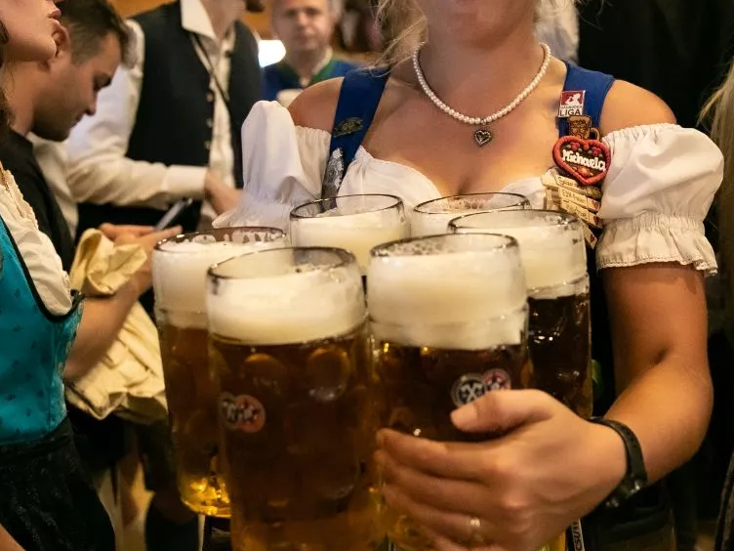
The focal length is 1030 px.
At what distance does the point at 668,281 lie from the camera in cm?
105

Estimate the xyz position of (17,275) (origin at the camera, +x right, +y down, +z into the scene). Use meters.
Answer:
(-0.40, 0.00, 1.25)

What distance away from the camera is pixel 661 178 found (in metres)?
1.05

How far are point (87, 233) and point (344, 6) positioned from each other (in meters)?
5.06

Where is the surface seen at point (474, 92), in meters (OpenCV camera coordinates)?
(0.13, -0.22, 1.24)

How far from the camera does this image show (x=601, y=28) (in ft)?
7.92

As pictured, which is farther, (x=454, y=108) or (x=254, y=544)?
(x=454, y=108)

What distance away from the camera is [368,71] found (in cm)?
134

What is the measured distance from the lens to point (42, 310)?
129cm

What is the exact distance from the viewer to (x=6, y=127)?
1.45 m

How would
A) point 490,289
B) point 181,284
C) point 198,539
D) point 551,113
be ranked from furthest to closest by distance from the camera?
point 198,539, point 551,113, point 181,284, point 490,289

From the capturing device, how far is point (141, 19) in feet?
9.86

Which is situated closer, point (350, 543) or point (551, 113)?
point (350, 543)

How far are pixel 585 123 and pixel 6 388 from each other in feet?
2.44

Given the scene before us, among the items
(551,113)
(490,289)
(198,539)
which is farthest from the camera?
(198,539)

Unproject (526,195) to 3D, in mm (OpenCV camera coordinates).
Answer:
(171, -85, 1092)

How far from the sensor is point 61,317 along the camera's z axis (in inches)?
52.4

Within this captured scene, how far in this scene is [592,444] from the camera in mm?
766

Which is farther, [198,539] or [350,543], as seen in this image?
[198,539]

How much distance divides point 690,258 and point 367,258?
0.40 meters

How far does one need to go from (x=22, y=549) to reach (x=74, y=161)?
1.76 metres

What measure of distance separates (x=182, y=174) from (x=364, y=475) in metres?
2.20

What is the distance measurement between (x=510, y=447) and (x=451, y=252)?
5.4 inches
